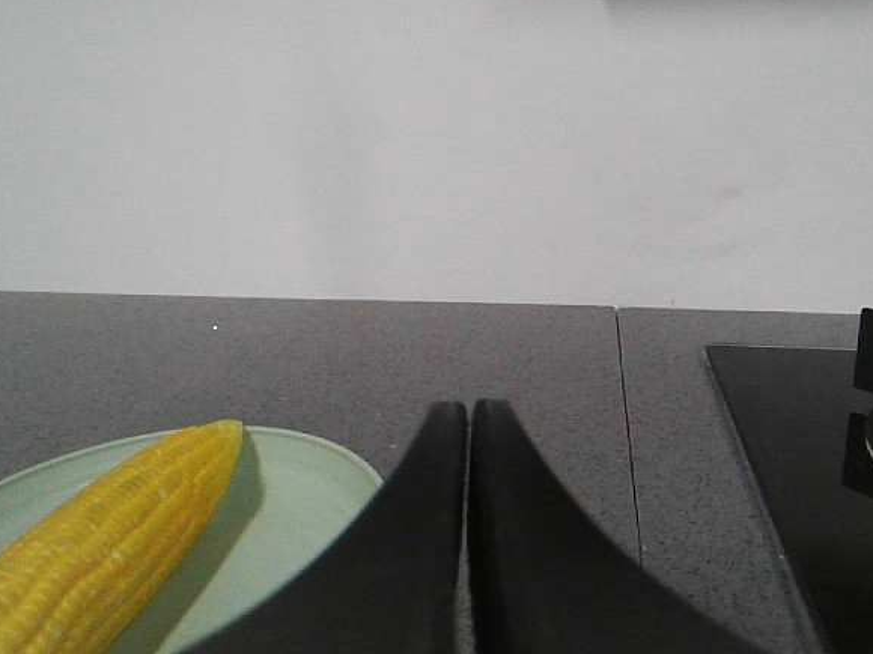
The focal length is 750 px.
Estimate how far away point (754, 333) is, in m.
0.590
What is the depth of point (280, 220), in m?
0.691
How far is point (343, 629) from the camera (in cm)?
6.0
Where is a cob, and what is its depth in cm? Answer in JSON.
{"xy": [74, 579], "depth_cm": 24.7}
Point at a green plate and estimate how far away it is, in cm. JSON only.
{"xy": [298, 489], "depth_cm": 36.2}
